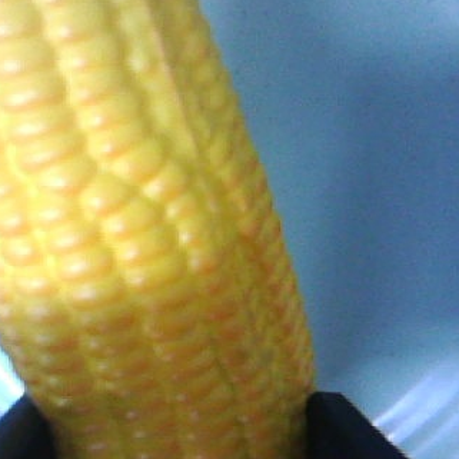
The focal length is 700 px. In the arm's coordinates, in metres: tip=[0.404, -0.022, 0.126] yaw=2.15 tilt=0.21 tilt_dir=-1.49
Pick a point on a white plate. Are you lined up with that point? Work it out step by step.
White plate: pixel (442, 96)
Spot straight below the gripper: (189, 442)
Offset right in the image ≈ 0.043 m
Offset up in the image ≈ 0.057 m
Image right, in the arm's axes = (cos(yaw), sin(yaw)) = (cos(2.15), sin(2.15)) = (-0.547, 0.837)
Image up, in the arm's axes = (-sin(yaw), cos(yaw)) = (-0.837, -0.547)
Move = offset right × image right + offset up × image up = 0.043 × (-0.547, 0.837) + 0.057 × (-0.837, -0.547) = (-0.071, 0.005) m
New position = tip + move = (0.404, -0.022) + (-0.071, 0.005) = (0.333, -0.017) m
Distance to move = √((-0.071)² + 0.005²) = 0.071 m
Lined up (within 0.02 m)? 0.071 ≥ 0.02, so no
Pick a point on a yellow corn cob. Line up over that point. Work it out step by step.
Yellow corn cob: pixel (70, 103)
Spot straight below the gripper: (189, 442)
Offset right in the image ≈ -0.010 m
Offset up in the image ≈ 0.057 m
Image right, in the arm's axes = (cos(yaw), sin(yaw)) = (cos(2.15), sin(2.15)) = (-0.547, 0.837)
Image up, in the arm's axes = (-sin(yaw), cos(yaw)) = (-0.837, -0.547)
Move = offset right × image right + offset up × image up = -0.010 × (-0.547, 0.837) + 0.057 × (-0.837, -0.547) = (-0.042, -0.040) m
New position = tip + move = (0.404, -0.022) + (-0.042, -0.040) = (0.362, -0.062) m
Distance to move = √((-0.042)² + (-0.040)²) = 0.058 m
Lined up to begin with (within 0.02 m)? 0.058 ≥ 0.02, so no
